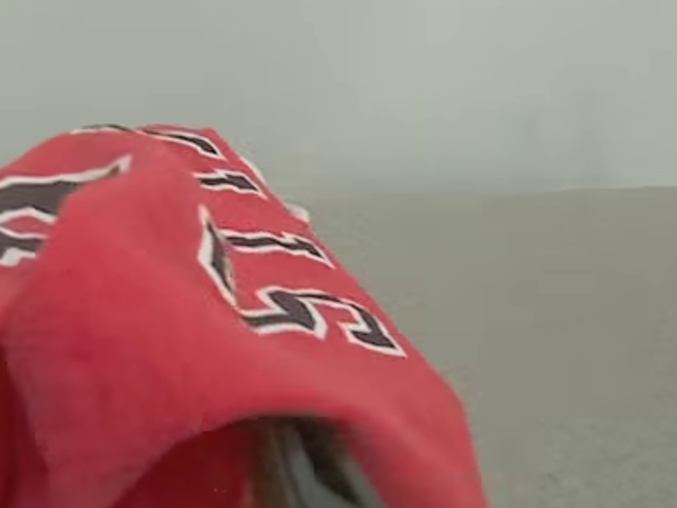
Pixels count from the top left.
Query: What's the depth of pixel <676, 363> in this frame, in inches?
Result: 15.3
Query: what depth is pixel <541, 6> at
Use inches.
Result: 31.0
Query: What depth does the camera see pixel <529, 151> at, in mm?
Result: 907
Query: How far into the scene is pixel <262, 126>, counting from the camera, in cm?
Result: 68.3
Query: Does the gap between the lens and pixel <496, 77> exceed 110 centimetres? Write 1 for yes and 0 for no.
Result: 0
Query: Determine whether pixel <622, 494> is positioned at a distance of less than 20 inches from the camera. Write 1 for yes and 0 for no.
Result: 1
